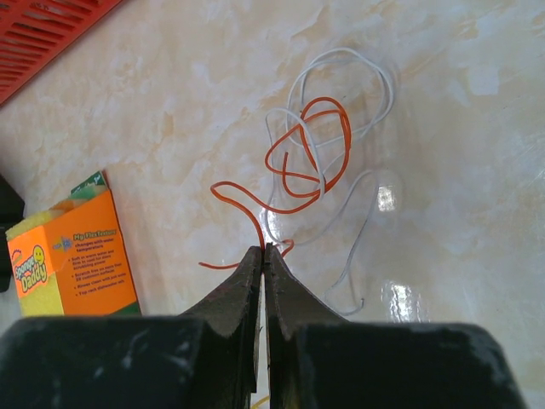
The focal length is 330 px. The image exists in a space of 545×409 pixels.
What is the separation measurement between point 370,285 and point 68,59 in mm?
364

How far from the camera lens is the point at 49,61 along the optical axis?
352 millimetres

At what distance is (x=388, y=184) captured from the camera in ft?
0.62

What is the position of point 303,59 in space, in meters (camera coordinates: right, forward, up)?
(0.020, 0.209, 0.093)

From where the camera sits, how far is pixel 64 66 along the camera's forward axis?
0.35 metres

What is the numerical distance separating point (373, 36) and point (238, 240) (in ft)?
0.52

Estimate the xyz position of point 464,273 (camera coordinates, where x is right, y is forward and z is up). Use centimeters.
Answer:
(10.0, 17.2, -3.4)

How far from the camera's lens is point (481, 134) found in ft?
0.54

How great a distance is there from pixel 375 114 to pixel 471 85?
48 millimetres

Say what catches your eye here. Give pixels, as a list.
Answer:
- orange cable (308, 152)
- white cable (390, 91)

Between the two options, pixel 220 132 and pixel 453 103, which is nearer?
pixel 453 103

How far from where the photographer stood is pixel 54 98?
0.36 m

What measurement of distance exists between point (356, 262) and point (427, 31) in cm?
13.1

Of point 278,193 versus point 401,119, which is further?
point 278,193

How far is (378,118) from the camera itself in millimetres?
188

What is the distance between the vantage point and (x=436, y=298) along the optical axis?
18.0 centimetres

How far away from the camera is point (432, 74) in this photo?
172 millimetres

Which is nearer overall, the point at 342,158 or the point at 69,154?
the point at 342,158
